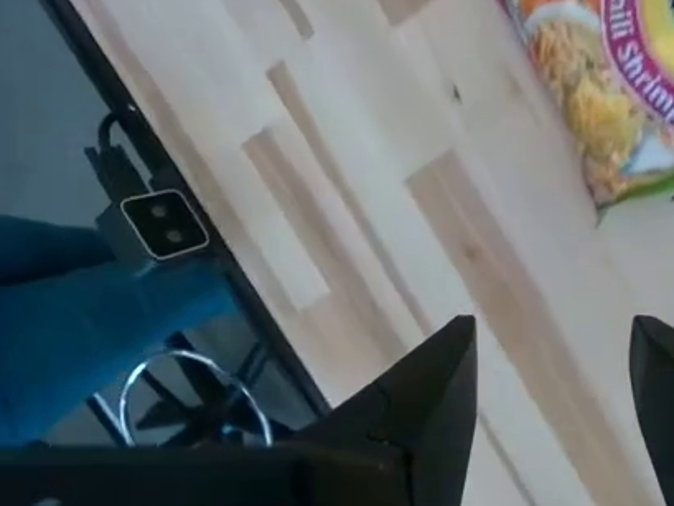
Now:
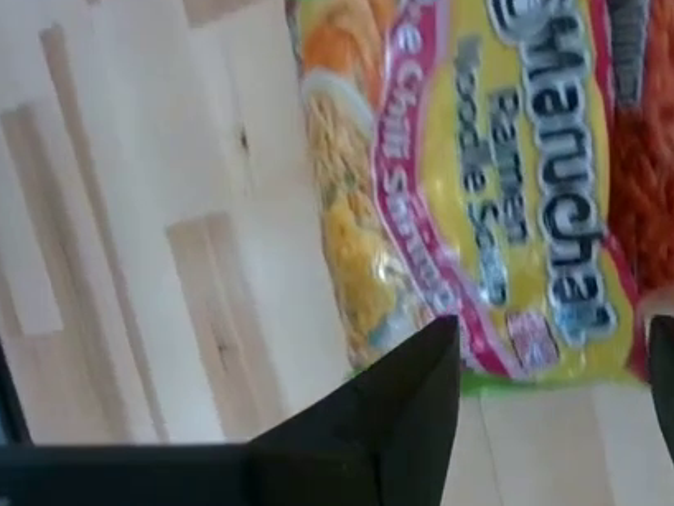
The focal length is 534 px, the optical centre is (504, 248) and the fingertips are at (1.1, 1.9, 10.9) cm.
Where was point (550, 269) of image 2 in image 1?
out of view
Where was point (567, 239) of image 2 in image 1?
out of view
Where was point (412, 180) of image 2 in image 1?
[642, 45]
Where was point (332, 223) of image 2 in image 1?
[578, 102]
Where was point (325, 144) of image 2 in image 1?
[562, 51]
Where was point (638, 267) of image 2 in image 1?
out of view
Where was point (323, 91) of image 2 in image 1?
[552, 16]
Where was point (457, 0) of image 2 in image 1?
out of view
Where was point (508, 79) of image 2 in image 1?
out of view
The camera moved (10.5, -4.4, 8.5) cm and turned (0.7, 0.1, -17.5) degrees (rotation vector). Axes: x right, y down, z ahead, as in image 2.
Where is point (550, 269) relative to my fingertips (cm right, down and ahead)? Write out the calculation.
In image 1: out of view, so can't triangulate
Depth: about 12.7 cm
Right of the camera = (x - centre x) * depth / focal length = (550 - 504) * 12.7 / 534 = 1.1 cm
Down from the camera = (y - centre y) * depth / focal length = (269 - 248) * 12.7 / 534 = 0.5 cm
From the fingertips = (right, down, depth) - fingertips = (1.1, 0.5, 12.7) - (1.1, 1.9, 10.9) = (0.0, -1.4, 1.8) cm
Would the fingertips close on that exact spot? no
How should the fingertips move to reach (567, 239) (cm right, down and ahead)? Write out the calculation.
In image 1: out of view, so can't triangulate
Depth: about 12.4 cm
Right of the camera = (x - centre x) * depth / focal length = (567 - 504) * 12.4 / 534 = 1.5 cm
Down from the camera = (y - centre y) * depth / focal length = (239 - 248) * 12.4 / 534 = -0.2 cm
From the fingertips = (right, down, depth) - fingertips = (1.5, -0.2, 12.4) - (1.1, 1.9, 10.9) = (0.4, -2.1, 1.5) cm
Would the fingertips close on that exact spot? no
